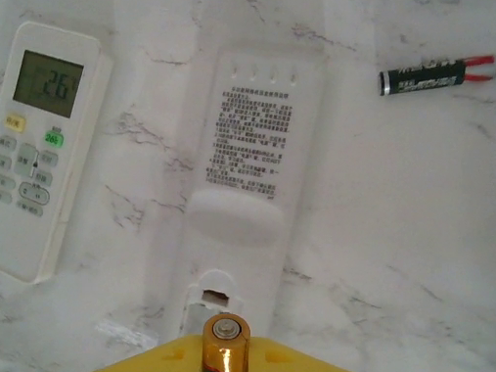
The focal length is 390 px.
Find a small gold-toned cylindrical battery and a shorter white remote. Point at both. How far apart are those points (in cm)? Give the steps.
Small gold-toned cylindrical battery: at (226, 331), depth ≈ 8.5 cm
Shorter white remote: at (57, 76), depth ≈ 19.3 cm
Gap across the image ≈ 12.6 cm
Depth gap = 19.3 − 8.5 = 10.8 cm
Total distance = √(gap across the image² + depth gap²) = √(12.6² + 10.8²) = 16.6 cm
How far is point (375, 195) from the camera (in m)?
0.167
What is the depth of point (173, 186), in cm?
19.3
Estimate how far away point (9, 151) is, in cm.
20.1
